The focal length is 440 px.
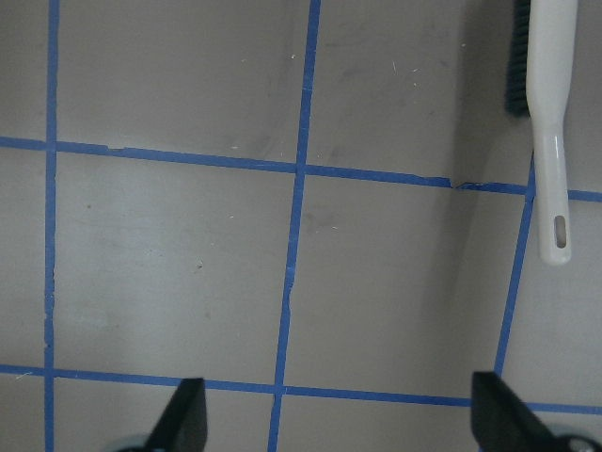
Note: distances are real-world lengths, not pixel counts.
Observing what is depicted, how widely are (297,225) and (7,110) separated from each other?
11.83 inches

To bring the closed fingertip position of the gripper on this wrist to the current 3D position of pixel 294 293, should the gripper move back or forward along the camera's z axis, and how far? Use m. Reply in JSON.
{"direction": "forward", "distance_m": 0.296}

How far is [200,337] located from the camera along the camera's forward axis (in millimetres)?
462

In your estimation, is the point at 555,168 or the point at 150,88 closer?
the point at 555,168

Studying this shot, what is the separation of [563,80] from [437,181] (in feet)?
0.448

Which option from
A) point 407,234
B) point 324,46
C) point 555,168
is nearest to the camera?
point 555,168

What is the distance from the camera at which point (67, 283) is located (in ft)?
1.467

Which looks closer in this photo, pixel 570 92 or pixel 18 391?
pixel 570 92

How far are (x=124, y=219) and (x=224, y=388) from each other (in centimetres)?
20.8

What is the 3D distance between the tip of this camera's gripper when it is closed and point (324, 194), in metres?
0.294

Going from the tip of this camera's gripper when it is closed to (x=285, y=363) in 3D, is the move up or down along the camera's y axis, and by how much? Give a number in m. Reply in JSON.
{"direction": "down", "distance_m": 0.089}

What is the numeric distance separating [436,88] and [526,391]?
34.3 centimetres

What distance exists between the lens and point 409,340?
0.469 meters

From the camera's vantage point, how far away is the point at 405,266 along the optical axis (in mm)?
455

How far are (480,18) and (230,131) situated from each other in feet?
0.858

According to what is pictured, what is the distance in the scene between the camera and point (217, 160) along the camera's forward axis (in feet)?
1.412

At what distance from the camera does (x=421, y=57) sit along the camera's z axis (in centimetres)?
42.0

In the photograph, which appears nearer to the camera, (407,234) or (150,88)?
(150,88)

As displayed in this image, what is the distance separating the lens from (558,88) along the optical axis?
1.230 ft

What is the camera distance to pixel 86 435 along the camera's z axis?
47.8cm

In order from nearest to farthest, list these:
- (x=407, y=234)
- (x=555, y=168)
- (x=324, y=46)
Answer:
(x=555, y=168) < (x=324, y=46) < (x=407, y=234)

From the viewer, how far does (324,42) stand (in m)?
0.415

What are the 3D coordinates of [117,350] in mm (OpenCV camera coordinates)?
(-196, 130, 461)

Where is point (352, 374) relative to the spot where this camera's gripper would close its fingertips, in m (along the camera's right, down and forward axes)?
(0.042, 0.101, 0.314)

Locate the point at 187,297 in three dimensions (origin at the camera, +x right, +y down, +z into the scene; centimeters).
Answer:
(-11.9, 7.2, 45.3)

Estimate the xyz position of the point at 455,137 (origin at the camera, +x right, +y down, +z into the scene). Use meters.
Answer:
(0.153, -0.089, 0.434)

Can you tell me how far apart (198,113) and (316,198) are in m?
0.142
